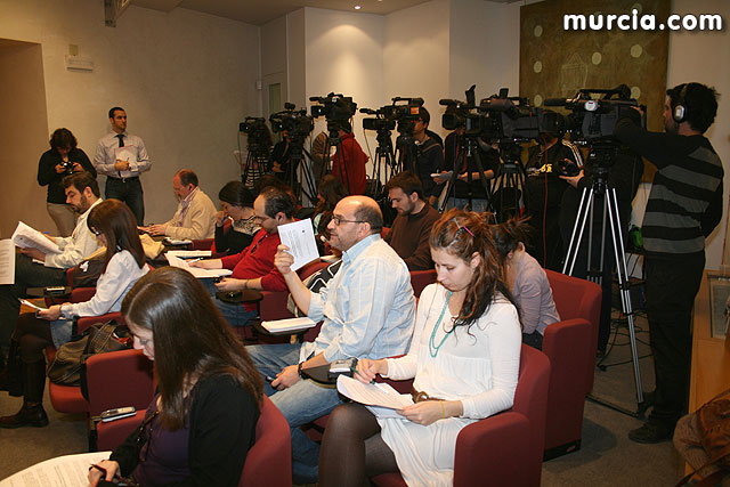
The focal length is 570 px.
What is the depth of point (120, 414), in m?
1.814
